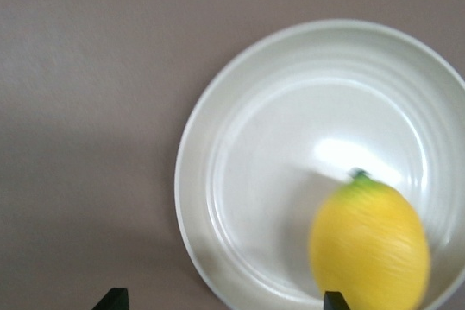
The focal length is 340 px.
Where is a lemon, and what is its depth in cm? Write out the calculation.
Position in the image: (368, 249)
Edge pixels: (320, 208), (424, 294)
Size in pixels = sqrt((424 - 320)**2 + (294 - 208)**2) = 135 px
Physical size ~ 7.3 cm
Depth = focal length * physical size / size in pixels = 340 * 7.3 / 135 = 18.4 cm
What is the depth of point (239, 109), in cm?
21.0
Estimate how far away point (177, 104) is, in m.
0.215
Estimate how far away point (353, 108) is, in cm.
21.9
